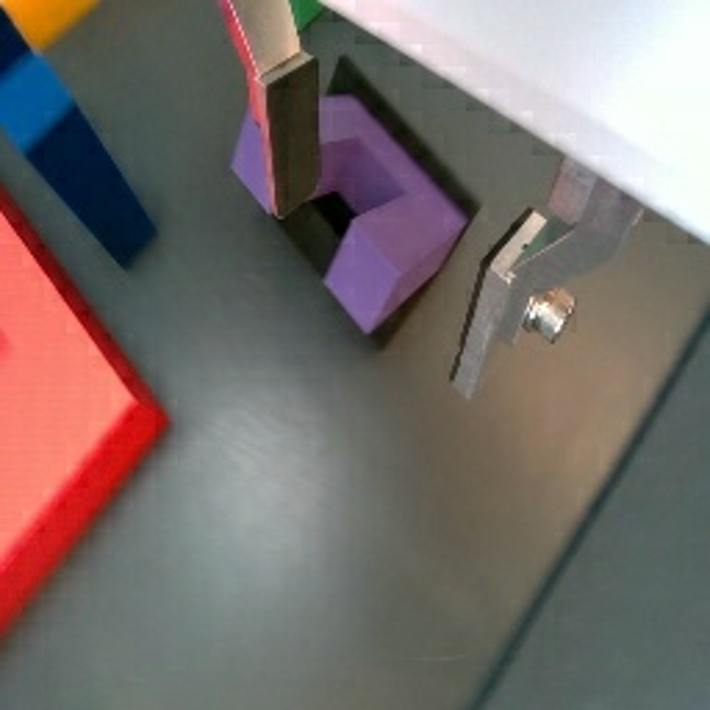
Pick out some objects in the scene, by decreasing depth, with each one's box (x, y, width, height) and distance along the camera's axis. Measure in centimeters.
purple U-shaped block: [233, 97, 233, 236], 21.9 cm
red block: [0, 191, 166, 444], 21.9 cm
blue block: [28, 108, 127, 158], 21.5 cm
blue block: [0, 53, 75, 100], 20.0 cm

